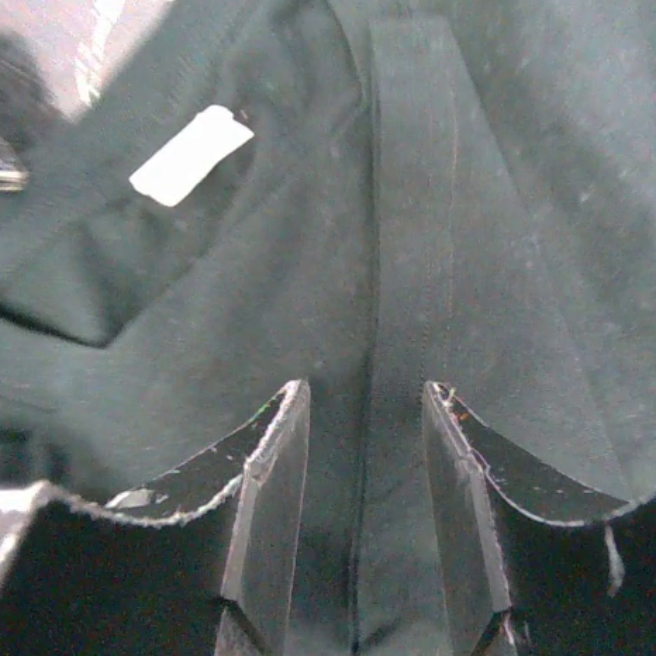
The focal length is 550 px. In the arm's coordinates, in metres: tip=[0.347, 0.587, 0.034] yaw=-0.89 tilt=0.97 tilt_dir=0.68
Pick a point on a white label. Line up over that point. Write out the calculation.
White label: at (213, 135)
Where the gripper would land: (363, 395)
Offset right in the image: about -0.045 m
Offset up in the image: about 0.076 m
Image right, in the arm's axes = (cos(yaw), sin(yaw)) = (cos(-0.89), sin(-0.89)) = (0.629, -0.777)
Image up, in the arm's axes = (-sin(yaw), cos(yaw)) = (0.777, 0.629)
Move = offset right * image right + offset up * image up = -0.045 * (0.629, -0.777) + 0.076 * (0.777, 0.629) = (0.031, 0.083) m
Goal = tip + move = (0.347, 0.587) + (0.031, 0.083) = (0.378, 0.670) m
Length of the move = sqrt(0.031^2 + 0.083^2) = 0.089 m
Lined up already (within 0.02 m)? 0.089 >= 0.02, so no
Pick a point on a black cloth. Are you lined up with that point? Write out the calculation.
Black cloth: at (520, 192)
Where the gripper would land: (363, 395)
Offset right in the image: about 0.047 m
Offset up in the image: about 0.060 m
Image right, in the arm's axes = (cos(yaw), sin(yaw)) = (cos(-0.89), sin(-0.89)) = (0.629, -0.777)
Image up, in the arm's axes = (-sin(yaw), cos(yaw)) = (0.777, 0.629)
Move = offset right * image right + offset up * image up = 0.047 * (0.629, -0.777) + 0.060 * (0.777, 0.629) = (0.076, 0.001) m
Goal = tip + move = (0.347, 0.587) + (0.076, 0.001) = (0.423, 0.588) m
Length of the move = sqrt(0.076^2 + 0.001^2) = 0.076 m
Lined up (within 0.02 m)? 0.076 >= 0.02, so no
